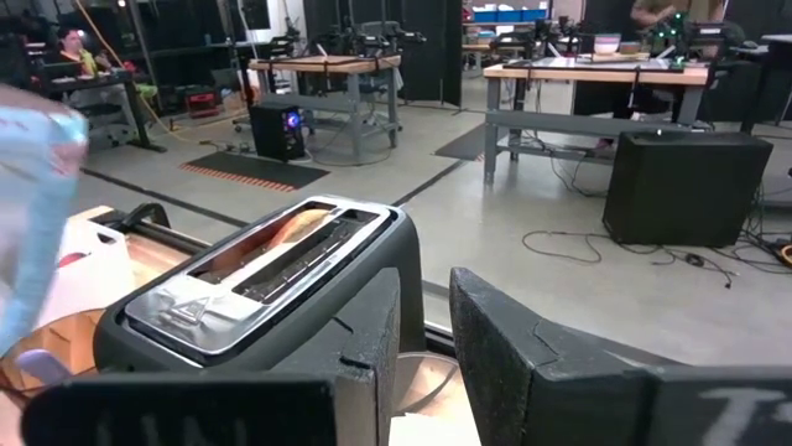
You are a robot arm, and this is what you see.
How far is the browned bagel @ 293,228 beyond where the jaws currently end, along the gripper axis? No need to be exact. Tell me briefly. It's 213mm.
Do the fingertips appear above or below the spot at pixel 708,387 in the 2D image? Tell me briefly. In the 2D image, the fingertips are above the spot at pixel 708,387.
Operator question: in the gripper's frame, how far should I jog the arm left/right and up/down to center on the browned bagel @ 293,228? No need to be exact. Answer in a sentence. It's 94mm to the left and 67mm down in the gripper's frame.
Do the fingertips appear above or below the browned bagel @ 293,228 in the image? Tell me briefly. In the image, the fingertips are below the browned bagel @ 293,228.
